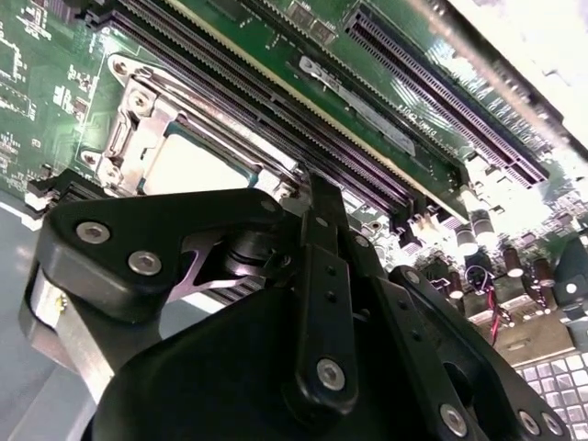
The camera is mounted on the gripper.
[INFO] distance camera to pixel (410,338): 3.2 inches
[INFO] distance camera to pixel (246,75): 5.1 inches
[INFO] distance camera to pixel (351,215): 6.7 inches
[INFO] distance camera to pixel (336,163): 5.9 inches
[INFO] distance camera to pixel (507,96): 2.1 inches
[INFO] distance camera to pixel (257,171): 6.1 inches
